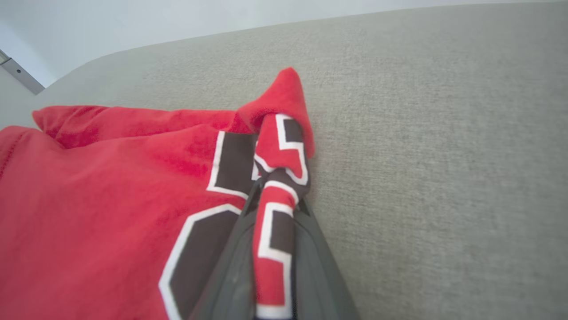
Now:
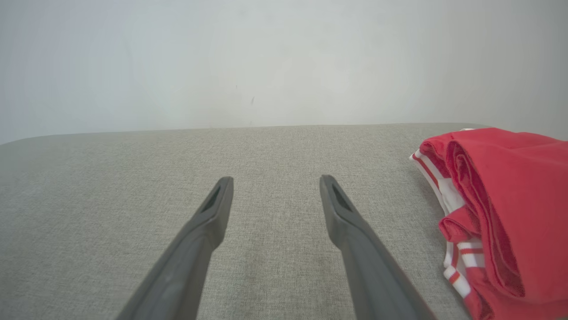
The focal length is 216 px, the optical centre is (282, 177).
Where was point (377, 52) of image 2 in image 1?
out of view
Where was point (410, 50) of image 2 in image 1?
out of view
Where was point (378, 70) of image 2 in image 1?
out of view
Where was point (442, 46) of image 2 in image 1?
out of view
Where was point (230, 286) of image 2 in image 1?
[400, 243]
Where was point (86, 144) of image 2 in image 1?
[155, 48]
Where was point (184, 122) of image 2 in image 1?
[256, 27]
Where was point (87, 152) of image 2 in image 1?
[157, 56]
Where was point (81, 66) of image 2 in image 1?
out of view
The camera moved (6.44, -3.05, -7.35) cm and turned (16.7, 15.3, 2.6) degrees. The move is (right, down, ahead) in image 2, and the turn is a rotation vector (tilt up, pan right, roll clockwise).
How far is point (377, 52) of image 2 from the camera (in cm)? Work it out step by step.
Match in image 1: out of view, so can't triangulate
Depth ≈ 47.2 cm
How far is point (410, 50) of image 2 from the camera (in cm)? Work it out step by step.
Match in image 1: out of view, so can't triangulate
Depth ≈ 46.4 cm
